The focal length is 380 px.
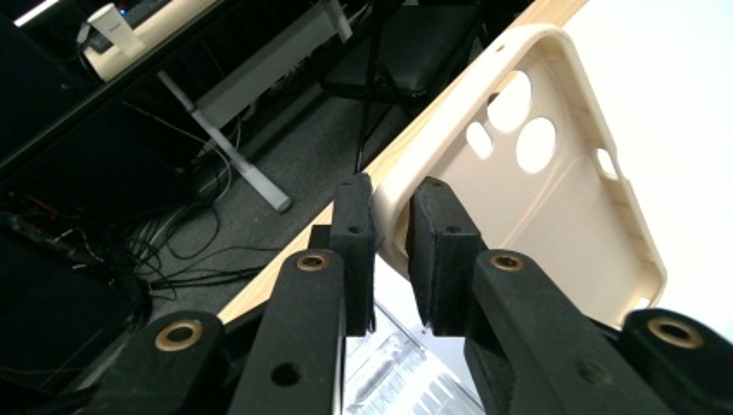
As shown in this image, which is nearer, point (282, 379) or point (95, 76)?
point (282, 379)

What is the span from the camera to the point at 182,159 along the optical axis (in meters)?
1.762

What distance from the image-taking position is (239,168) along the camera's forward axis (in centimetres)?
169.3

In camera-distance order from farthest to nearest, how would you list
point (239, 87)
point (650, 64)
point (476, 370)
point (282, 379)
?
point (239, 87), point (650, 64), point (476, 370), point (282, 379)

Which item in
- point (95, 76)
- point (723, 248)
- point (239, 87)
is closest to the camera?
point (723, 248)

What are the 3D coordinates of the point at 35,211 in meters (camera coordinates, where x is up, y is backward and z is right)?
(-0.015, -1.435, -1.275)

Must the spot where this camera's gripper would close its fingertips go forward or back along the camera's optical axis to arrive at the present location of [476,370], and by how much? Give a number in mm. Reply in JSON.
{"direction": "back", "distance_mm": 36}

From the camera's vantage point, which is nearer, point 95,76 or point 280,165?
point 95,76

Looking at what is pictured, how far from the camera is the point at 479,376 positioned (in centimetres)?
7.4

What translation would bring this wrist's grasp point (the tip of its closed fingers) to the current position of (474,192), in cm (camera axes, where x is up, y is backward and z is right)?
(0.8, -2.9, 3.1)

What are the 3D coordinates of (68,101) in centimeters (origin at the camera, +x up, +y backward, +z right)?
(35.2, -122.7, -98.3)

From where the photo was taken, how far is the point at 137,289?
1401mm

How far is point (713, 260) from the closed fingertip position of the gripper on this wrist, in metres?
0.291

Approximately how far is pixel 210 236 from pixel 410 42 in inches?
42.58

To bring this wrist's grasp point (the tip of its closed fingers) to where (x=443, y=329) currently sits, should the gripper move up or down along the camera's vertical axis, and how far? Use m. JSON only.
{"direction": "down", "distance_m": 0.026}

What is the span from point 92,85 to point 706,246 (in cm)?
157.3

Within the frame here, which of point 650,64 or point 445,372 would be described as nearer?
point 445,372

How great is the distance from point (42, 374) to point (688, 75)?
166.4 centimetres

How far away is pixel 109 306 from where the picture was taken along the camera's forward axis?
1.293 metres

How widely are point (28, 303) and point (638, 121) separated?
1534 mm

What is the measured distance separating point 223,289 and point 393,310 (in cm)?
114.6

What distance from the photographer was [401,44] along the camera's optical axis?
1046 mm

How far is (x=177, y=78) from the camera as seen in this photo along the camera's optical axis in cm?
144.0

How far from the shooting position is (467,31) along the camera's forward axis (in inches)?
40.29

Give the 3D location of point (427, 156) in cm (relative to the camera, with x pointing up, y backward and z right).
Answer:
(1.4, -10.3, 1.7)

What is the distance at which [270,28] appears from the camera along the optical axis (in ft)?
5.566

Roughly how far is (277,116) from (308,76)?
12.22 inches
